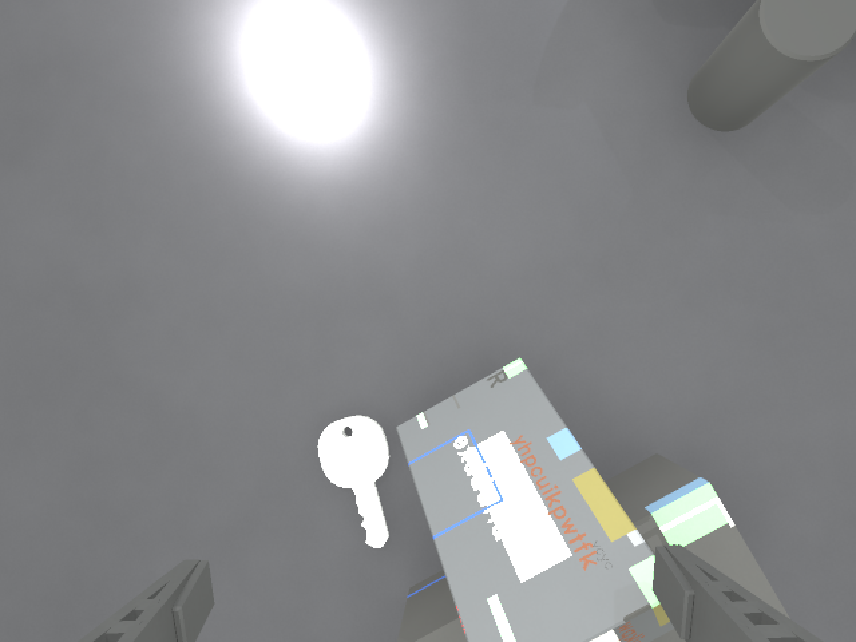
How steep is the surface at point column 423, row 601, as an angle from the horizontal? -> 90°.
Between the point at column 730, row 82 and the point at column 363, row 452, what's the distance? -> 7.0 in.
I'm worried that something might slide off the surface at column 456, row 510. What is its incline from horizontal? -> 46°.
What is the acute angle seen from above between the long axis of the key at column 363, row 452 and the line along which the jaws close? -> 76°.
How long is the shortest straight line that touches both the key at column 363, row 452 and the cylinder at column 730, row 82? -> 6.5 in.
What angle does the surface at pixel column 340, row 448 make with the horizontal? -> 0°.
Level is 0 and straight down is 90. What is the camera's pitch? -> 85°.
